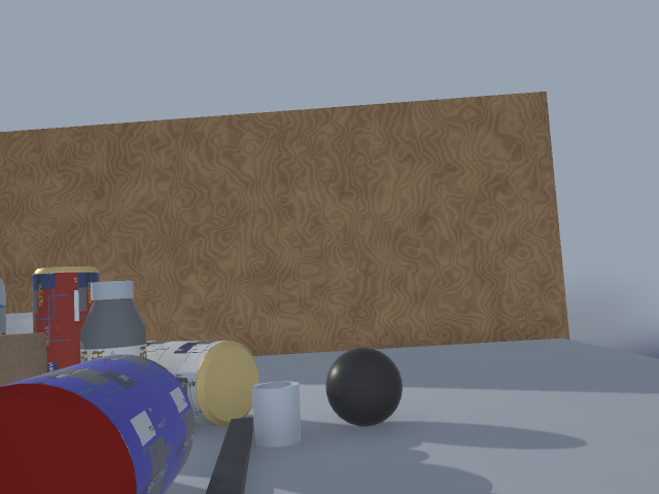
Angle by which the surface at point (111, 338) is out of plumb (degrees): 0
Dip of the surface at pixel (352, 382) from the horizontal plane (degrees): 75
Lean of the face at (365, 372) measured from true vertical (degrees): 29
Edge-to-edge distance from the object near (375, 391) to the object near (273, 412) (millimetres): 25
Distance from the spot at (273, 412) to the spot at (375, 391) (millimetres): 72
